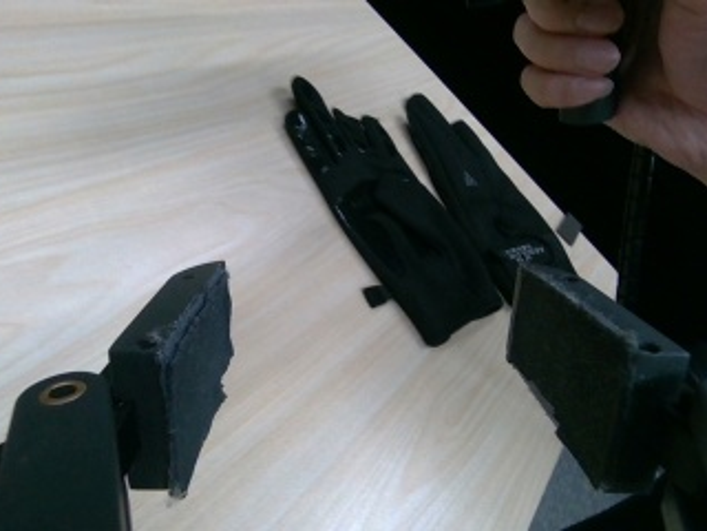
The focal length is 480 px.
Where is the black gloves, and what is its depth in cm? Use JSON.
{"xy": [414, 222], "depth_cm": 33.8}
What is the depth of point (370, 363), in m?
0.27
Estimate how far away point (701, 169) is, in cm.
20.9
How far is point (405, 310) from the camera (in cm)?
30.3
